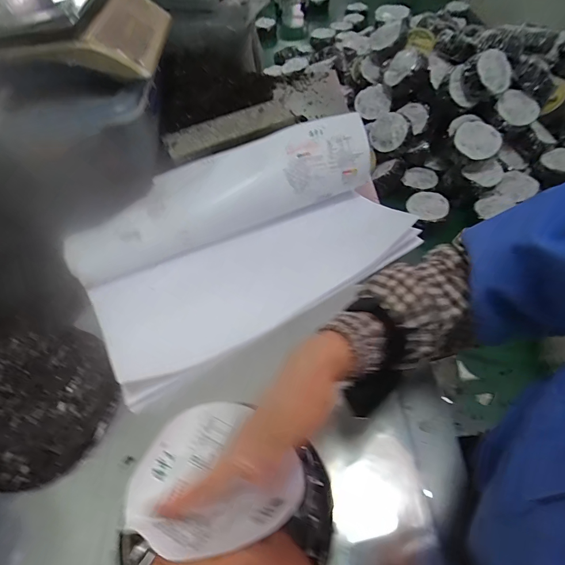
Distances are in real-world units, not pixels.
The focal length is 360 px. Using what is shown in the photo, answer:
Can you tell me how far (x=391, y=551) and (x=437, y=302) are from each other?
256mm

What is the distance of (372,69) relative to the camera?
1.737 metres

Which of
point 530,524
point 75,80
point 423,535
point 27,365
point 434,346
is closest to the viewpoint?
point 530,524

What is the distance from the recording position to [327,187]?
641 millimetres

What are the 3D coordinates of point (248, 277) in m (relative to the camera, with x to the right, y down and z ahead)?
(-0.056, -0.009, 0.607)

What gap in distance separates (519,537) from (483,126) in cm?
145.5

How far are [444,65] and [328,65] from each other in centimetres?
76.2

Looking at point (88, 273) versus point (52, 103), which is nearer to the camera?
point (88, 273)

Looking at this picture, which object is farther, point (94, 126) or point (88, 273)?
point (94, 126)

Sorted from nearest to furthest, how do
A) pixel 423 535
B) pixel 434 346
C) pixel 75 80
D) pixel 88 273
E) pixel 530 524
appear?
pixel 530 524 → pixel 434 346 → pixel 423 535 → pixel 88 273 → pixel 75 80

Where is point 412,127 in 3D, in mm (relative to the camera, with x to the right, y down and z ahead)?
(529, -630, 1479)

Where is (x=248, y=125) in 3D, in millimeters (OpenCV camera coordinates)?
(-79, -361, 835)

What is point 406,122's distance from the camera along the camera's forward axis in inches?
57.98

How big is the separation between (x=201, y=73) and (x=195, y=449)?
33.26 inches

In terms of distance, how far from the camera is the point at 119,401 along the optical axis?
478 millimetres

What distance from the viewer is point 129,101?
2.250 ft

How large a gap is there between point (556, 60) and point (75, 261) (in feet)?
6.695

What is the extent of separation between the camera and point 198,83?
0.861 m

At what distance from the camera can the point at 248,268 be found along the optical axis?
606mm

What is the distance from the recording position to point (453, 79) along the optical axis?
1415mm

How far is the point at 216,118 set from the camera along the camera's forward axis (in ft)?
2.776

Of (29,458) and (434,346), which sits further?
(29,458)

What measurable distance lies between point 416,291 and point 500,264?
2.83 inches
